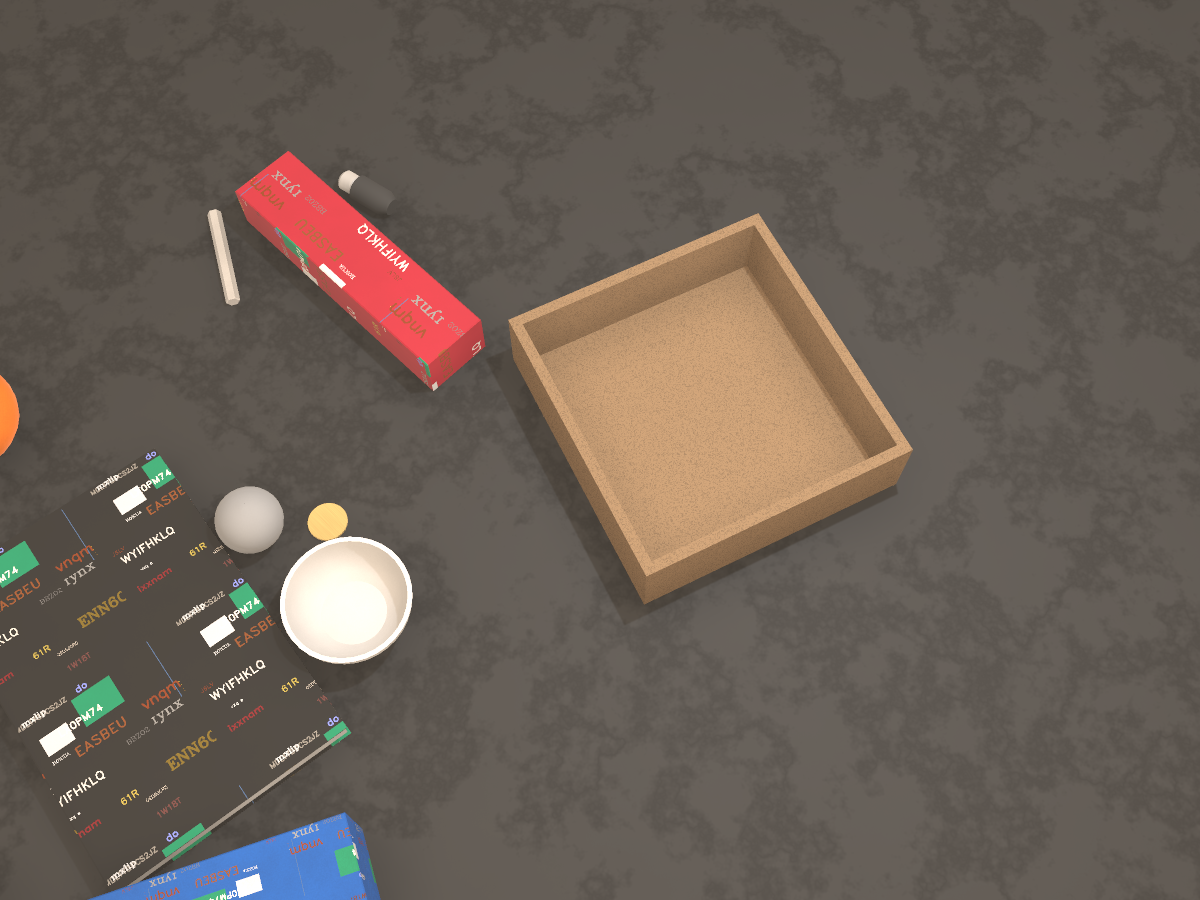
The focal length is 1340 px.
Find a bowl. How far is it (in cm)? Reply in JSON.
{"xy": [346, 600], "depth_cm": 85.1}
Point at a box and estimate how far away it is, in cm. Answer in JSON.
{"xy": [362, 270], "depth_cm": 91.4}
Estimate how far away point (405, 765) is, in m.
0.812
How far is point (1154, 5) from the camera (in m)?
1.057
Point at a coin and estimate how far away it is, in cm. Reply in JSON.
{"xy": [327, 521], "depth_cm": 87.6}
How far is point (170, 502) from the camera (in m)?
0.867
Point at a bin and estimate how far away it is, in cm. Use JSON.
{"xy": [705, 405], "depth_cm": 90.9}
